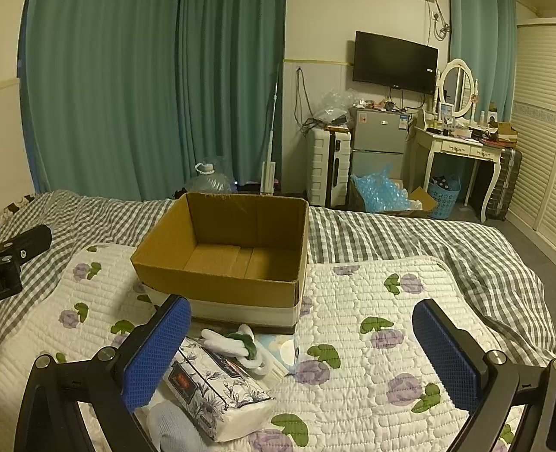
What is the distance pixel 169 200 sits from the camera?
0.654 m

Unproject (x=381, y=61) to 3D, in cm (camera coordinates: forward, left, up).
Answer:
(168.0, -78.3, 129.0)

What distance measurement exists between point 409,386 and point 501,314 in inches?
8.37

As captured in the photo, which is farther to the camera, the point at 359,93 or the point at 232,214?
the point at 359,93

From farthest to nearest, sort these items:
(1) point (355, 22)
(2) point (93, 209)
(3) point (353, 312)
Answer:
(1) point (355, 22) → (2) point (93, 209) → (3) point (353, 312)

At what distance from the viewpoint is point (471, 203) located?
2.028 metres

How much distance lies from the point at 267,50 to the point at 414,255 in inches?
81.20

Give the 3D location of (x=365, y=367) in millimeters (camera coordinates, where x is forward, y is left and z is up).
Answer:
(287, -105, -178)

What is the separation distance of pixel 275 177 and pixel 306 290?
195.7 centimetres

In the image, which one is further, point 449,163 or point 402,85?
point 449,163

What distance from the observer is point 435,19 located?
1454 millimetres

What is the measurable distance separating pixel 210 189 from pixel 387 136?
4.174 ft

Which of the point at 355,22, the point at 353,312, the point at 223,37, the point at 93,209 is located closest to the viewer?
the point at 353,312

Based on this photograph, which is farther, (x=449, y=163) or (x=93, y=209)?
(x=449, y=163)

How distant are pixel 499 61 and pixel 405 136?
1.385 metres

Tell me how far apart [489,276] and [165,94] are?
87.32 inches

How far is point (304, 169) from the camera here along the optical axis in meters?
2.244

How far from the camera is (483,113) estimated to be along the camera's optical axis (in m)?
1.674

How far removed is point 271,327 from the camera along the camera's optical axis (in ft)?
1.094

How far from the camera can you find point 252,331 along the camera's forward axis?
33.4cm

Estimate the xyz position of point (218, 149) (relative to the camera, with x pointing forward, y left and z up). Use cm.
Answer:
(226.5, 53.6, 66.8)

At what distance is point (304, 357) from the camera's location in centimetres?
31.4

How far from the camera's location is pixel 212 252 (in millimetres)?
484
